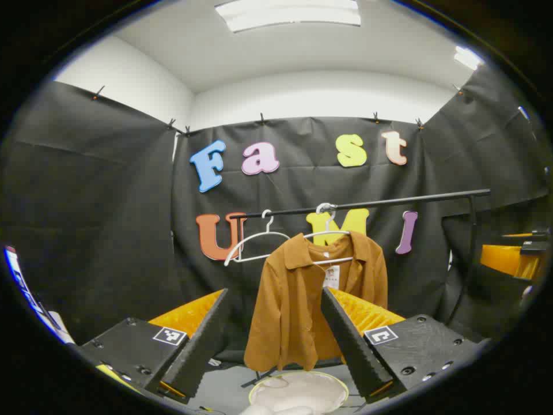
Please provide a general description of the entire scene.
A brown collared garment hangs from a black rack beside an empty white hanger, in front of black fabric backdrops decorated with colorful letters. Two black gripper jaws with orange parts and printed markers extend into the view from the lower left and lower right. A pale round object sits on the floor below, and a bright ceiling light is visible above.
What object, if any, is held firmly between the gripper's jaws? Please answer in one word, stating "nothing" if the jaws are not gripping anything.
Nothing
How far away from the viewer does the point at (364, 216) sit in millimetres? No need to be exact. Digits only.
909
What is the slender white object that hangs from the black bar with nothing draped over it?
An empty clothes hanger
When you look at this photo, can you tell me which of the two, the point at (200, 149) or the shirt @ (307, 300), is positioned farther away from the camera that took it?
point at (200, 149)
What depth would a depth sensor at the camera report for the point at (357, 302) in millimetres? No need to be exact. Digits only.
114
